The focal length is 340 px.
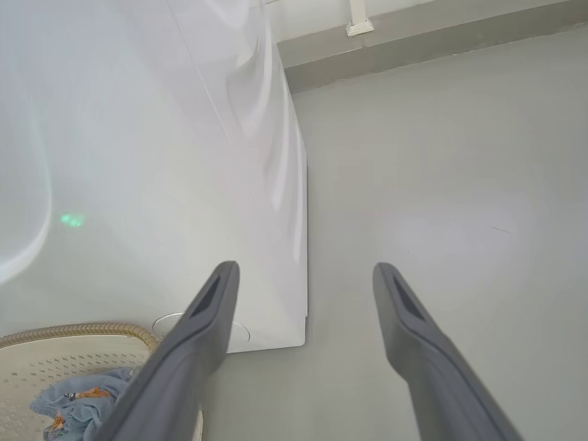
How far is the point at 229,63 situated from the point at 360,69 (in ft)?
2.370

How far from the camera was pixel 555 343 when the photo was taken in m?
0.357

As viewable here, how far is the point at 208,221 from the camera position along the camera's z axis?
259mm

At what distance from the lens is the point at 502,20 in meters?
0.845

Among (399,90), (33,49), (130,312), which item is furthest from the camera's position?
(399,90)

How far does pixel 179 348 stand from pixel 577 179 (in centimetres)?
64.0

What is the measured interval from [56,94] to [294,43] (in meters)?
0.985

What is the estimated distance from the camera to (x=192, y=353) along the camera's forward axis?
0.072m

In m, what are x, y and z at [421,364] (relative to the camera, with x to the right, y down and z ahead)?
(0.028, 0.031, 0.071)

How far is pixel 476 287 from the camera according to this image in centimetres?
43.0

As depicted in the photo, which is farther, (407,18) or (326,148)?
(407,18)

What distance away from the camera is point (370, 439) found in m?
0.340

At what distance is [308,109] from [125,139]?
2.416ft

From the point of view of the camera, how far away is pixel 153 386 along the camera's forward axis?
62 mm

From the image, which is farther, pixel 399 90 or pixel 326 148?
pixel 399 90

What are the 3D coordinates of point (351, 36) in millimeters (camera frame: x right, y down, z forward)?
(161, -514, 980)

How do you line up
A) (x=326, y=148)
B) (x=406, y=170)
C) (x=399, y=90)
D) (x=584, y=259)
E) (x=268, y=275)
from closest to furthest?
(x=268, y=275)
(x=584, y=259)
(x=406, y=170)
(x=326, y=148)
(x=399, y=90)

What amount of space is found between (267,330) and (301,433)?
0.399ft

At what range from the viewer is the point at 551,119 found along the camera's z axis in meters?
0.622

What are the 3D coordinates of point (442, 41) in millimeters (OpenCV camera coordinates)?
(378, -457, 884)

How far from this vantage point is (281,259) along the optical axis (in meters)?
0.369

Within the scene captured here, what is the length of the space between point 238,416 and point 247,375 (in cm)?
5.0

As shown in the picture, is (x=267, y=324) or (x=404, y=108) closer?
(x=267, y=324)
